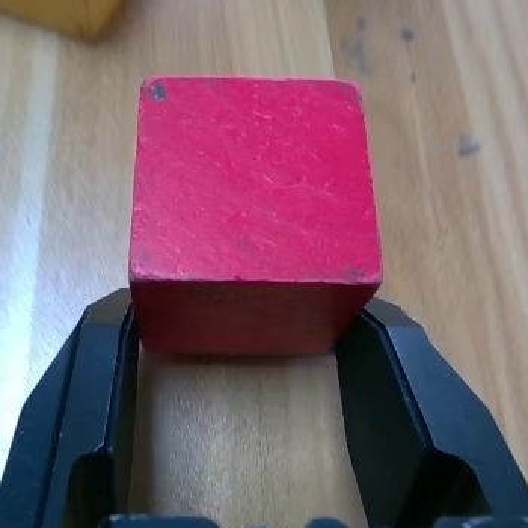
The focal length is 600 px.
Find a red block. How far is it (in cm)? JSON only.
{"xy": [255, 243], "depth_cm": 9.7}
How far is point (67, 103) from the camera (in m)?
0.168
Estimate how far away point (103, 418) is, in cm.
8.6
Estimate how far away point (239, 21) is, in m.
0.185
